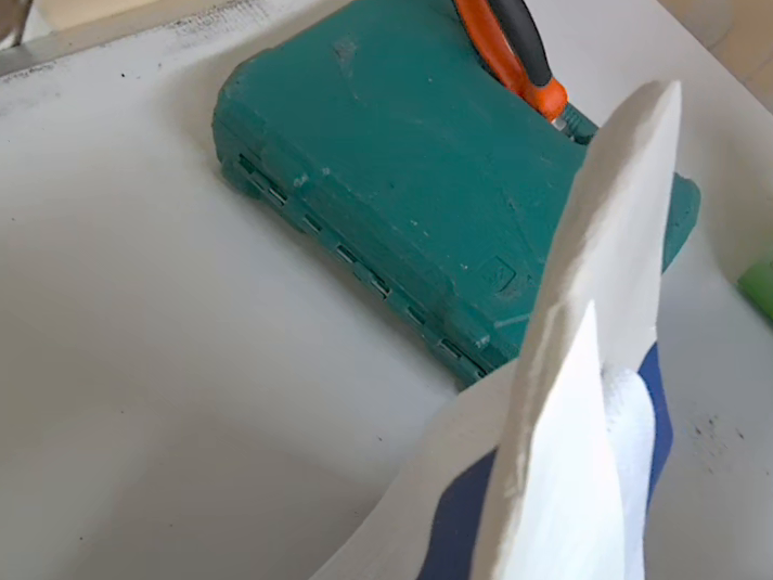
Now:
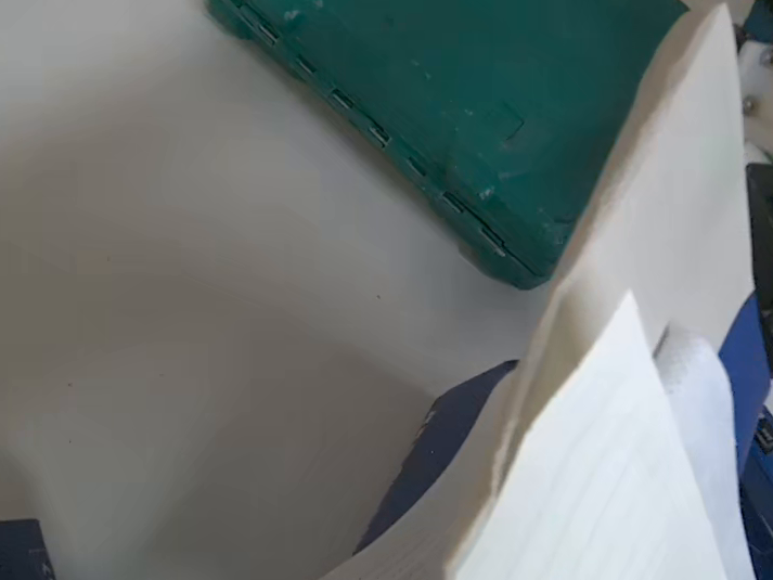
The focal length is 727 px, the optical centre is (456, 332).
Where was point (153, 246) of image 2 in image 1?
[165, 398]
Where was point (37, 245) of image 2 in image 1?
[54, 400]
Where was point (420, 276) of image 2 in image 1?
[419, 419]
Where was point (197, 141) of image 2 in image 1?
[208, 295]
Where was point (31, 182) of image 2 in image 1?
[51, 339]
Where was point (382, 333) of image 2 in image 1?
[384, 476]
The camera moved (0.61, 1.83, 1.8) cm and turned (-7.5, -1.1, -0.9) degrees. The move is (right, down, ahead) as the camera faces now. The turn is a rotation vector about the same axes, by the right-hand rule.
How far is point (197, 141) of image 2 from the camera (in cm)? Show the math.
In image 1: (208, 295)
Lens distortion: small, but non-square pixels can throw off triangulation
Depth by eye: about 35.7 cm
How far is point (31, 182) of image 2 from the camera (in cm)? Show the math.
In image 1: (51, 339)
Lens distortion: small, but non-square pixels can throw off triangulation
Depth by eye: about 32.6 cm
